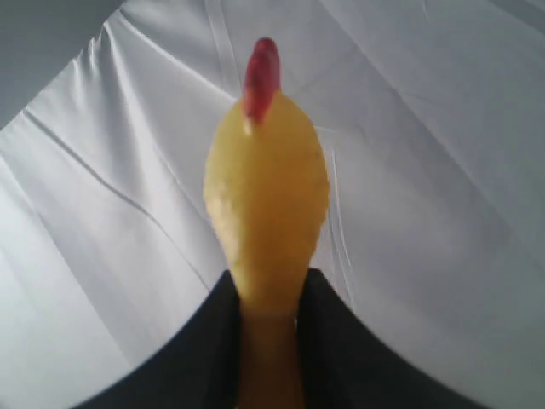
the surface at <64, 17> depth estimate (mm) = 652
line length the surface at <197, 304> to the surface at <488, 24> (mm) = 492
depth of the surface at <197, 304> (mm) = 585
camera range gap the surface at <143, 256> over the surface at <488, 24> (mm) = 170
